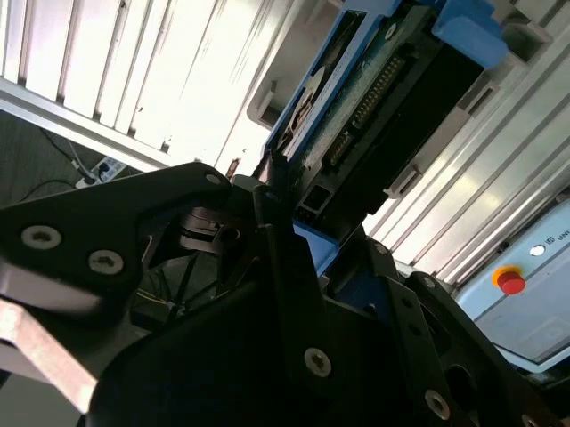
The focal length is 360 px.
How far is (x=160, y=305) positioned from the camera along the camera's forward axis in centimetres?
151.1

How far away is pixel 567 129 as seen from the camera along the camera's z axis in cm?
38.7

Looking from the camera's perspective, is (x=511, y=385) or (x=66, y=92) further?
(x=66, y=92)

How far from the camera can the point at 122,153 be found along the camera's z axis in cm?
41.1

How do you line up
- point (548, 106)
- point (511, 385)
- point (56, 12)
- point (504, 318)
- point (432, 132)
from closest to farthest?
1. point (511, 385)
2. point (432, 132)
3. point (56, 12)
4. point (548, 106)
5. point (504, 318)

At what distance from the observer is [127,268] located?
68mm

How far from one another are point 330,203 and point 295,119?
7.6 cm

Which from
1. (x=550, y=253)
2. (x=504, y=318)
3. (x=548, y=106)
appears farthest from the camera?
(x=504, y=318)

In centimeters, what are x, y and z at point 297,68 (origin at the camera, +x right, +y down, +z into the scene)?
(1.4, -14.4, 35.3)

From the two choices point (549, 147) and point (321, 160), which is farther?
point (549, 147)

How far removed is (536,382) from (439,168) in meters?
2.011

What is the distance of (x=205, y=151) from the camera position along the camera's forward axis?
41.2 centimetres

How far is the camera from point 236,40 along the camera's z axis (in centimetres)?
34.9

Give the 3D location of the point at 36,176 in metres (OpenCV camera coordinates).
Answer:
(-0.973, -0.139, 1.376)

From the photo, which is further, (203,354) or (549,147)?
(549,147)

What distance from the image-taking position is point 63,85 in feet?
1.238

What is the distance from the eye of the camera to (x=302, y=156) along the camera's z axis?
14.2 centimetres

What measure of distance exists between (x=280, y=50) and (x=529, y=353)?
0.573m

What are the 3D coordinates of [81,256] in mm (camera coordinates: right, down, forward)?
(-38, 8, 66)

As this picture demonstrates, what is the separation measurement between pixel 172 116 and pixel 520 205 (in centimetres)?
43.6

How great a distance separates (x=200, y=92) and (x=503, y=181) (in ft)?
1.208

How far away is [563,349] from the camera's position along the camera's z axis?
527mm

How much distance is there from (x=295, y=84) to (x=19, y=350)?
338mm
